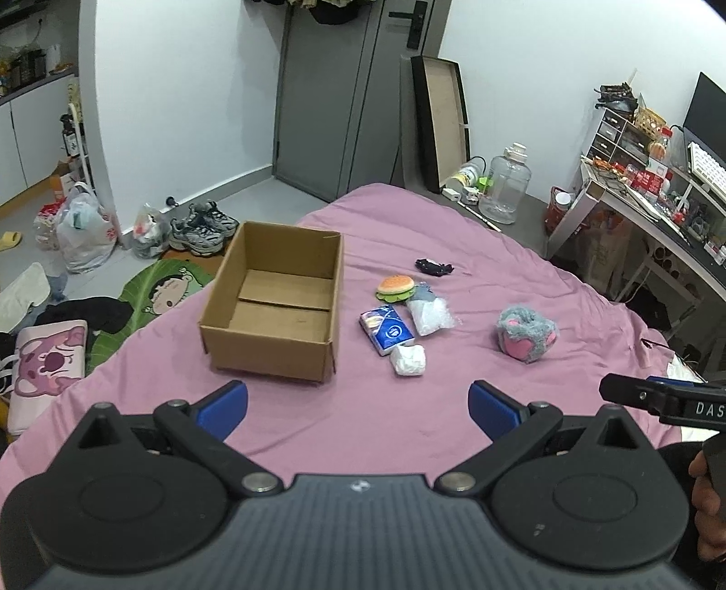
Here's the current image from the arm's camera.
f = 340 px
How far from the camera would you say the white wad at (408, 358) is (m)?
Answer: About 0.425 m
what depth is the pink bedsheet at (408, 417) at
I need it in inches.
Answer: About 15.3 in
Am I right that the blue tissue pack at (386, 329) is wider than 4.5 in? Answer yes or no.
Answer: No
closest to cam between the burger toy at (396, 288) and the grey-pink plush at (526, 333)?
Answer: The grey-pink plush
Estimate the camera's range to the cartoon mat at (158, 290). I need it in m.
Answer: About 1.027 m
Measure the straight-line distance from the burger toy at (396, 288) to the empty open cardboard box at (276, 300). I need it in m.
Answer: About 0.181 m
